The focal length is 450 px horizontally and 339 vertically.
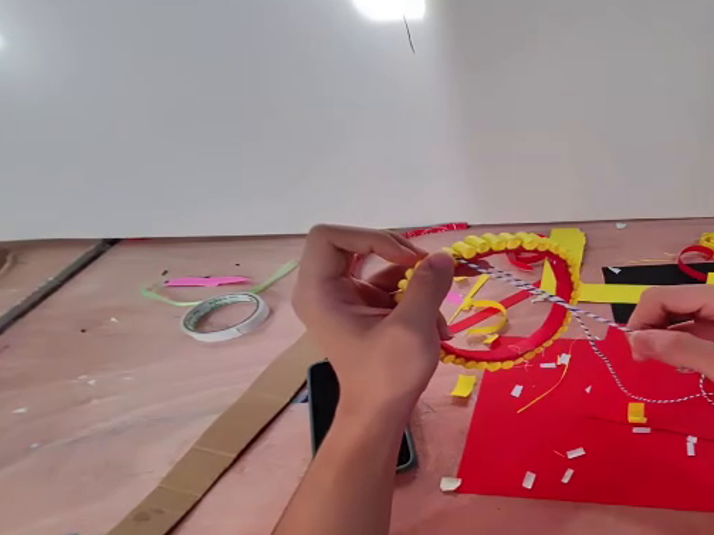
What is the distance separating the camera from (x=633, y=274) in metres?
0.488

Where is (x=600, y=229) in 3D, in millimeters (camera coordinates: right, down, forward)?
(329, -82, 588)

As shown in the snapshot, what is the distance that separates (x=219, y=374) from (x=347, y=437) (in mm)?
324

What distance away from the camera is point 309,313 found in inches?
9.59

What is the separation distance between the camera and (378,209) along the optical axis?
2.349 ft

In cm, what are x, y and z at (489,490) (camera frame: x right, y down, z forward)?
(9.2, 22.7, 30.8)

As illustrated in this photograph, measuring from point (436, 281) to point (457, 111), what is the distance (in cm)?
41.9

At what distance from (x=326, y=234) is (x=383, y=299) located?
0.059 meters

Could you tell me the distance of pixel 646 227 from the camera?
0.561 m

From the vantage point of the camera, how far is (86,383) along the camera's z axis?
0.598 metres

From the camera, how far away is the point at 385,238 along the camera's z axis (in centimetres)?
23.9

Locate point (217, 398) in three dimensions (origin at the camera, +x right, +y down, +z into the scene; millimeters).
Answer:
(-134, 175, 509)

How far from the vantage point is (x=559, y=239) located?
584 millimetres

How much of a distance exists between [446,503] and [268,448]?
178 mm

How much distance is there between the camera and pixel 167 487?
0.422m

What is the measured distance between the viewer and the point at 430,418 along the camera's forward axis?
15.52 inches
